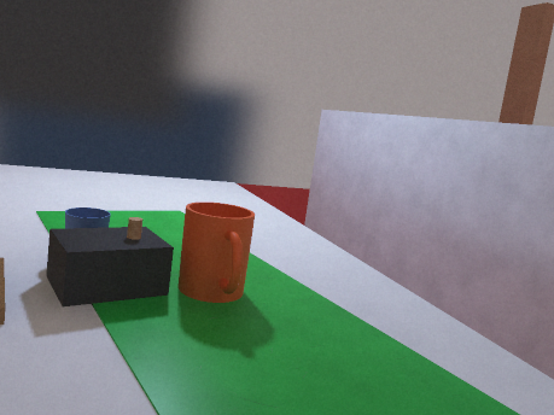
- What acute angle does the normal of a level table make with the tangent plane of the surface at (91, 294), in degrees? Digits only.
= 0
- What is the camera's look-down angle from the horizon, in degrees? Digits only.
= 11
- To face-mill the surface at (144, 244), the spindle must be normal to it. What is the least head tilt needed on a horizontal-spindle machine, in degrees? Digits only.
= 86
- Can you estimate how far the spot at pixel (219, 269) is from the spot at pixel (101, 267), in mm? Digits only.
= 115
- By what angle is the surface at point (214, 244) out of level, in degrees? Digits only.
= 89
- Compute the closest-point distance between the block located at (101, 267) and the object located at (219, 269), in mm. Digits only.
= 15
